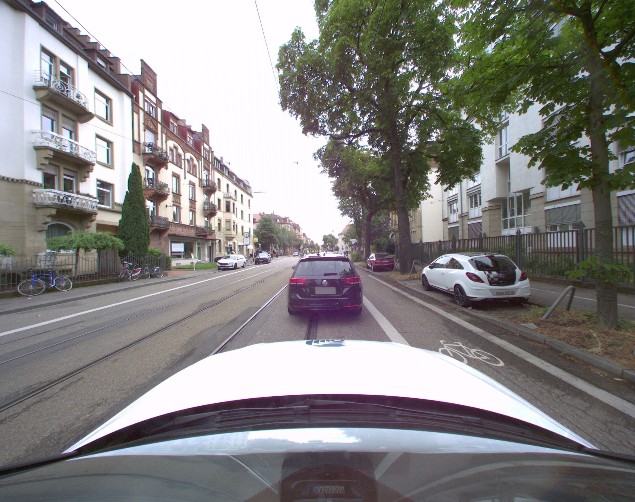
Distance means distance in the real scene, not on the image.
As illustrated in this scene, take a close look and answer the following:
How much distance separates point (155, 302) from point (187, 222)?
1029 inches

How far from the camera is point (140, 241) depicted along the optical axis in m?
15.3

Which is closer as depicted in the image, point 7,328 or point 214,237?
point 7,328

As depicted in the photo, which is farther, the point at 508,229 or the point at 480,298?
the point at 508,229

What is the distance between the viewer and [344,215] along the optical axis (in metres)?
35.0

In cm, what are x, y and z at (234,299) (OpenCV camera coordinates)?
(-289, 161, 783)

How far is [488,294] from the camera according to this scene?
617 centimetres

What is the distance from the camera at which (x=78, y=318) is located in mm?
5901

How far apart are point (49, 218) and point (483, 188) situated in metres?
32.0

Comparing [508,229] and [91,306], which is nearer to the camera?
[91,306]

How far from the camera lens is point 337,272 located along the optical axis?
16.4 feet

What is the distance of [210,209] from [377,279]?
30.0 meters

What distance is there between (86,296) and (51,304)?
48.9 inches

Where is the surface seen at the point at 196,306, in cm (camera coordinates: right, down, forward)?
(-371, 165, 703)

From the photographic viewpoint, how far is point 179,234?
93.9ft

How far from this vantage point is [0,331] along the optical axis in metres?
4.94

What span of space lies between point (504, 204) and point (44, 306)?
93.2 feet

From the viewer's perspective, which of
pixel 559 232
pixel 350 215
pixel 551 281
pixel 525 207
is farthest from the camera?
pixel 350 215

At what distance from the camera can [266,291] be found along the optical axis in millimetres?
9346

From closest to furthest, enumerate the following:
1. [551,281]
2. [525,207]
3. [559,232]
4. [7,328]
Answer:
1. [7,328]
2. [551,281]
3. [559,232]
4. [525,207]

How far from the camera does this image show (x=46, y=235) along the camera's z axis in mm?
14628

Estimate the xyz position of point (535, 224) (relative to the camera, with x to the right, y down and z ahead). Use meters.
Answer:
(14.65, -1.70, 16.29)

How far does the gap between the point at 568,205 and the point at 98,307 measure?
22991mm
